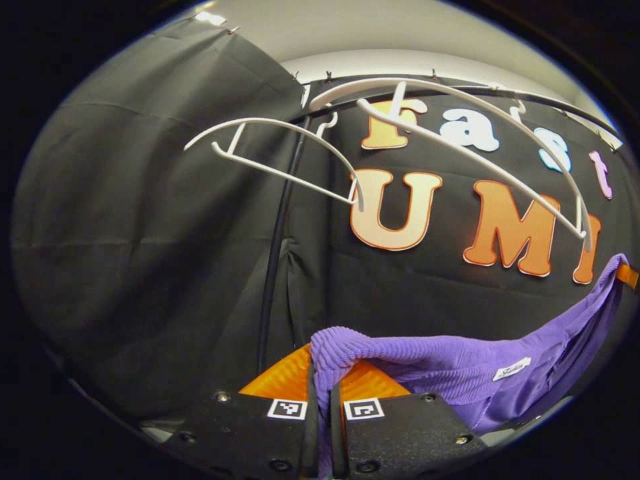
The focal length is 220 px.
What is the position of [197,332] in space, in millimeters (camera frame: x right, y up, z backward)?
(-384, -324, -526)

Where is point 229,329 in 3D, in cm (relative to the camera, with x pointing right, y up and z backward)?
(-31.8, -34.8, -63.1)

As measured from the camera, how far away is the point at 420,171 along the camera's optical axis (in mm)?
636

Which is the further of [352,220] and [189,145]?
[352,220]

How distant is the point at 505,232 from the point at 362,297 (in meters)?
0.566

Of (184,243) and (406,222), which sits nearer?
(184,243)

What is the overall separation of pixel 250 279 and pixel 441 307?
0.669 metres

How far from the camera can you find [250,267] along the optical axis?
731 mm

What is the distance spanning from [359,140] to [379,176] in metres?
0.203

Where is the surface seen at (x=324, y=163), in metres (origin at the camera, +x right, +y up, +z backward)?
(0.017, 0.368, -0.851)

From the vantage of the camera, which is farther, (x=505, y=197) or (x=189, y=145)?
(x=505, y=197)

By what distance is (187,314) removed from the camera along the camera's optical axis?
1.659 feet

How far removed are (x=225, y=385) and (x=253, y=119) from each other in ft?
3.026

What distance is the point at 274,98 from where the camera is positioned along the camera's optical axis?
0.732 meters

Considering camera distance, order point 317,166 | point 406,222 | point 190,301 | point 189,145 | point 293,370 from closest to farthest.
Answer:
point 293,370
point 189,145
point 190,301
point 406,222
point 317,166

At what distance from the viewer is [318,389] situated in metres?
0.080

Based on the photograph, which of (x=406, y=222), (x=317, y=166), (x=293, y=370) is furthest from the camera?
(x=317, y=166)

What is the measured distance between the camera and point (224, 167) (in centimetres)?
59.3

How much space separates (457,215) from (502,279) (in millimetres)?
288

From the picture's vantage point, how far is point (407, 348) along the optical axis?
0.107 m

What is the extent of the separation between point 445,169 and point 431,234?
0.262 meters

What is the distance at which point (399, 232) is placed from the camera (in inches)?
26.77

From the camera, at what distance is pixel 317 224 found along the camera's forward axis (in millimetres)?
859
